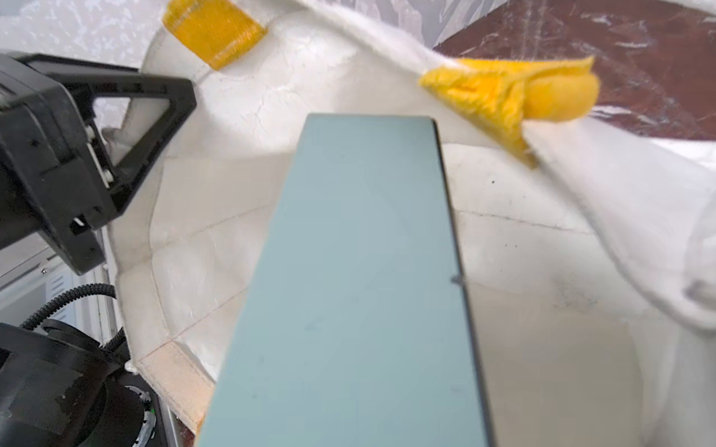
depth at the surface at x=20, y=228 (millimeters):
144
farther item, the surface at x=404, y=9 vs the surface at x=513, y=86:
surface at x=404, y=9
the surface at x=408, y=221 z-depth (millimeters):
83
